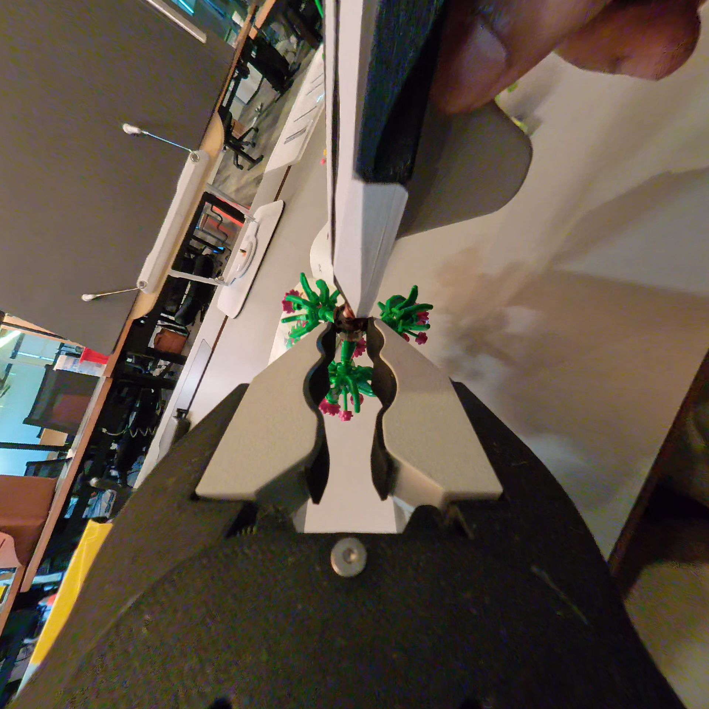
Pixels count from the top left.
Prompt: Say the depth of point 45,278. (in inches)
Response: 16.7 inches

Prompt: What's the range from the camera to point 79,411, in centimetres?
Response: 208.1 centimetres

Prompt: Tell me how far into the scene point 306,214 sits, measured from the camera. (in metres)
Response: 0.427 metres

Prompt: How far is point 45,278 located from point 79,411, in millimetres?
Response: 2278 millimetres

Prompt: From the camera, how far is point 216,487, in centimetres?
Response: 6.5 centimetres

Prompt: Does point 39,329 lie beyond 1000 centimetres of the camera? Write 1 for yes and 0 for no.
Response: 0

